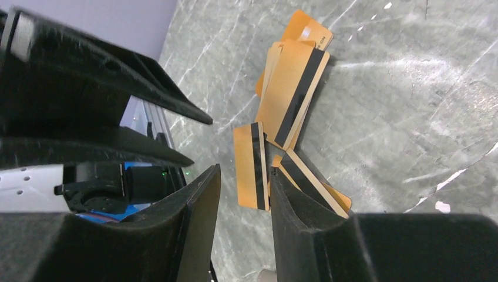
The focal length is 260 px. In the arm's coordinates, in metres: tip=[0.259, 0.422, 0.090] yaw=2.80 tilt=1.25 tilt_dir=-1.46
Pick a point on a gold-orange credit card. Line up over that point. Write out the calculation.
Gold-orange credit card: at (248, 133)
Going straight down, the gripper lands at: (326, 173)
Gap right in the image ≈ -0.088 m
Gap up in the image ≈ 0.043 m
Image right, in the arm's axes = (cos(yaw), sin(yaw)) = (cos(2.80), sin(2.80)) = (-0.942, 0.335)
Image up, in the arm's axes = (-sin(yaw), cos(yaw)) = (-0.335, -0.942)
Move = gap right · image right + gap up · image up = -0.088 · (-0.942, 0.335) + 0.043 · (-0.335, -0.942) = (0.068, -0.070) m
New position = tip + move = (0.259, 0.422) + (0.068, -0.070) = (0.327, 0.352) m
Length of the move = √(0.068² + (-0.070)²) = 0.098 m
Lined up before the move (within 0.02 m)? 0.098 ≥ 0.02, so no
